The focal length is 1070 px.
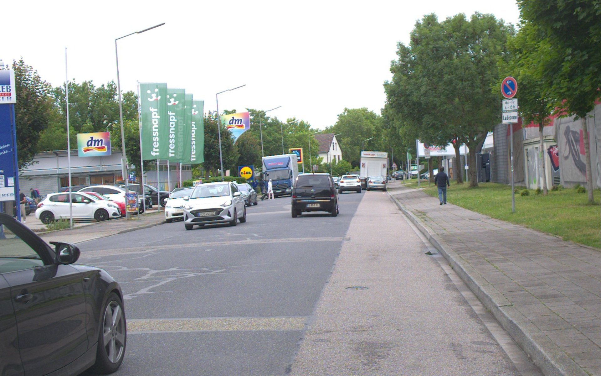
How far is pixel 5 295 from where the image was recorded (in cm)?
613

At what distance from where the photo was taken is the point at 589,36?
1931cm

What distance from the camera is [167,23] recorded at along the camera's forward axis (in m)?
49.1

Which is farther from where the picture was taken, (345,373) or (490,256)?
(490,256)

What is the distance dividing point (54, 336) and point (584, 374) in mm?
3599

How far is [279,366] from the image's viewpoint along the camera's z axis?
8413mm

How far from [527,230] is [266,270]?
8133 mm

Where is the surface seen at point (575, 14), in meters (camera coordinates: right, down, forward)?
(4.79, -2.91, 18.51)

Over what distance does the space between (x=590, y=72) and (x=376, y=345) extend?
11048mm

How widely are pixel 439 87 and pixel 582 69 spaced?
135 feet

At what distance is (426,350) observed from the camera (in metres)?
9.29

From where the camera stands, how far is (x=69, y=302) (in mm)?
7224

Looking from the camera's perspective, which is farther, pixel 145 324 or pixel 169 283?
pixel 169 283

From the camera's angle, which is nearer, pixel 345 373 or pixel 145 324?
pixel 345 373

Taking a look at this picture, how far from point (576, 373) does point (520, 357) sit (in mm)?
1602

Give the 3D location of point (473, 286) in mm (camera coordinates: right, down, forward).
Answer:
(2384, 1380, 14607)

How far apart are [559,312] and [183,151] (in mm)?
50099

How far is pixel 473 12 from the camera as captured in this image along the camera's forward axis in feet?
204

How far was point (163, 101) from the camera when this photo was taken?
184 ft

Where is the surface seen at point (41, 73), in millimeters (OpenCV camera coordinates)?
(-10558, -4521, 44054)

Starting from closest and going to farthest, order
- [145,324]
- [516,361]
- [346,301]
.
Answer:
1. [516,361]
2. [145,324]
3. [346,301]

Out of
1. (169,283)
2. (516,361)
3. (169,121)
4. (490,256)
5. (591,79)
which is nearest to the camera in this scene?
(516,361)

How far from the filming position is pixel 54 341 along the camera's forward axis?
6.83m
